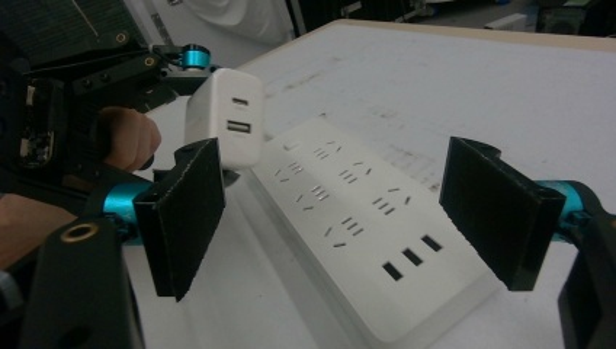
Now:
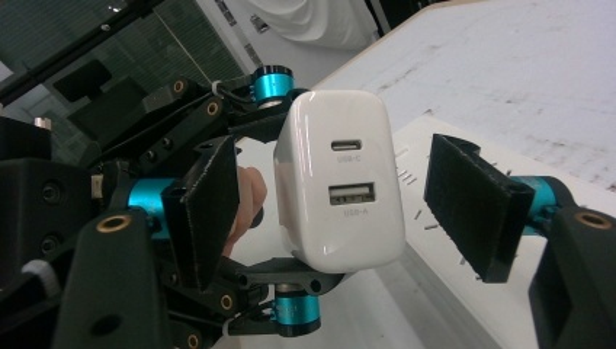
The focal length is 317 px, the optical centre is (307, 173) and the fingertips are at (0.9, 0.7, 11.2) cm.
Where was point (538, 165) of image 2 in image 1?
[391, 167]
